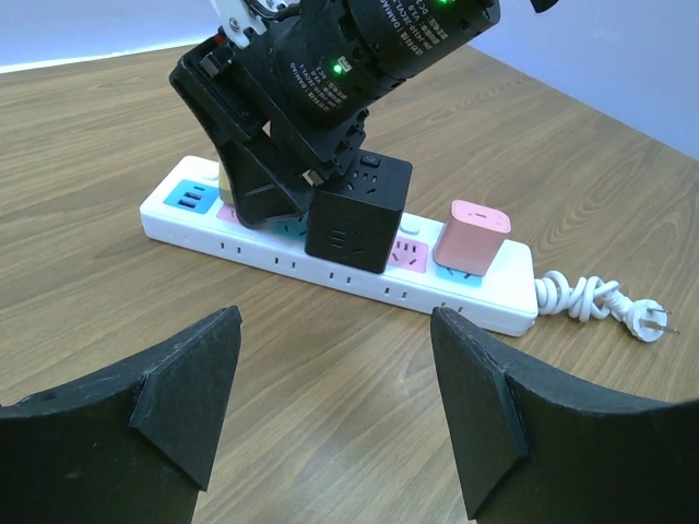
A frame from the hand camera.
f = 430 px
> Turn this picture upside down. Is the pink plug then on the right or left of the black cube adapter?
left
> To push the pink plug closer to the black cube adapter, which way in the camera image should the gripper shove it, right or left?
left
